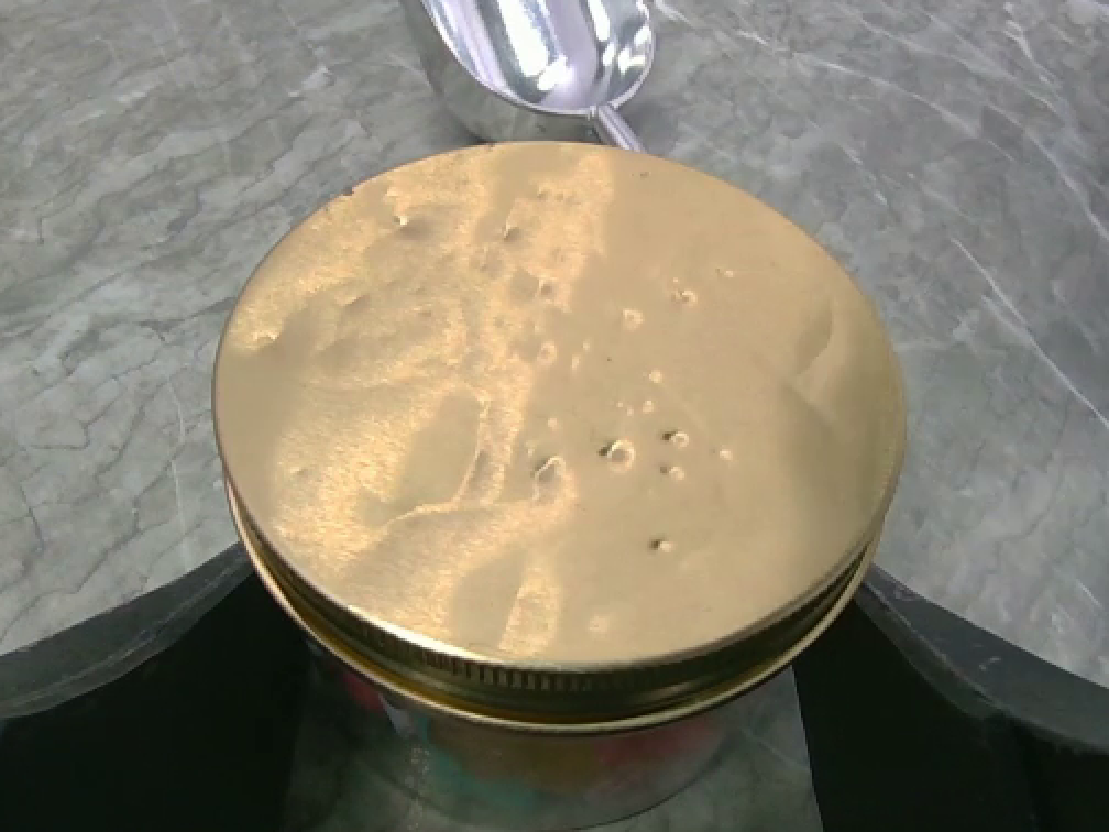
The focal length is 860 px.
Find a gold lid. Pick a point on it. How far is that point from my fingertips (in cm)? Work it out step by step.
Where the fingertips would meet: pixel (561, 544), depth ≈ 14.9 cm
Gold lid: pixel (557, 408), depth ≈ 9.7 cm
Forward = object depth − fingertip depth = 9.7 − 14.9 = -5.2 cm
Right of the fingertips ≈ 0.2 cm
Down from the fingertips ≈ -2.1 cm
Total distance = √(forward² + right² + down²) = √((-5.2)² + 0.2² + (-2.1)²) = 5.6 cm
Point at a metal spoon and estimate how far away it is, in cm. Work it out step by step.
Position in the image: (526, 12)
Edges: (410, 28), (650, 28)
Size in pixels = 650 − 410 = 240 px
Actual size ≈ 6.0 cm
Depth = focal length × actual size / size in pixels = 860 × 6.0 / 240 = 21.5 cm
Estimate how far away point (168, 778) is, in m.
0.090
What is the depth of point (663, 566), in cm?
8.7
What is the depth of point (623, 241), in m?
0.115
